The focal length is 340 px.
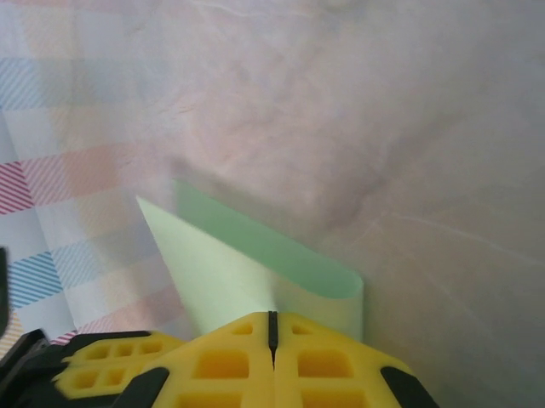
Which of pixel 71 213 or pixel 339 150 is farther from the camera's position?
pixel 71 213

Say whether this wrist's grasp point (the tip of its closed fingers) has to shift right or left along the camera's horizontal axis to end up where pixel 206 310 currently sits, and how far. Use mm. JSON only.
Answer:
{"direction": "left", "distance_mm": 29}

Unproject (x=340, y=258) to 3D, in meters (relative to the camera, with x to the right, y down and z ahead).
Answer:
(0.018, 0.013, 0.083)

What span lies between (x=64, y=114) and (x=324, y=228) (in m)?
0.239

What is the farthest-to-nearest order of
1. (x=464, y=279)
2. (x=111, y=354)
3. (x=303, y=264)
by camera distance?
(x=111, y=354) > (x=303, y=264) > (x=464, y=279)

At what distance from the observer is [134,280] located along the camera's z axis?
229mm

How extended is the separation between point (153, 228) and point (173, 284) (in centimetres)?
3.1

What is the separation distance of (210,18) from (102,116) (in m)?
0.117

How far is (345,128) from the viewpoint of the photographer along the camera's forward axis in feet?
0.233

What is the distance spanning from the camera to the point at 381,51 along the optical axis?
2.39 inches

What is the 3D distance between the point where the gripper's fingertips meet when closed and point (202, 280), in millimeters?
54

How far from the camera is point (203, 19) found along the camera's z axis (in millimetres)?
95

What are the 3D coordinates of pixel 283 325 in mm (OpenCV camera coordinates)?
(4, 29, 81)

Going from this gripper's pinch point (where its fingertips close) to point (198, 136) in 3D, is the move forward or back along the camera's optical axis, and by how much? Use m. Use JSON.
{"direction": "forward", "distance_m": 0.022}

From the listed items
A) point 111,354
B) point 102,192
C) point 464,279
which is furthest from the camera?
point 102,192

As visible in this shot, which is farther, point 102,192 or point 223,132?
point 102,192

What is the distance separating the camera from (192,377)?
2.41 inches

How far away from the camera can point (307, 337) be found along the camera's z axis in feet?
0.244

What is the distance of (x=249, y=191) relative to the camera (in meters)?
0.102

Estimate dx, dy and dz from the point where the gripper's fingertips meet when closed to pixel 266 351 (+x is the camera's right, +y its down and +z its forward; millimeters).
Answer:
(-2, -5, -24)

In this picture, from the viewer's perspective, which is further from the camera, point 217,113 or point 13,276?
point 13,276

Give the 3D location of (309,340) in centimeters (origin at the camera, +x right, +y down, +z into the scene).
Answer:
(0.9, 3.0, 7.3)

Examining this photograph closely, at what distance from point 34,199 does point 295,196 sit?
60.8cm

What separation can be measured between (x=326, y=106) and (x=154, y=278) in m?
0.157

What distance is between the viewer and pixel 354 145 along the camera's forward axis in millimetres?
70

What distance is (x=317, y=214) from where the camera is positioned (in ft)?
0.276

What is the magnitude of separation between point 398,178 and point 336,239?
23 mm
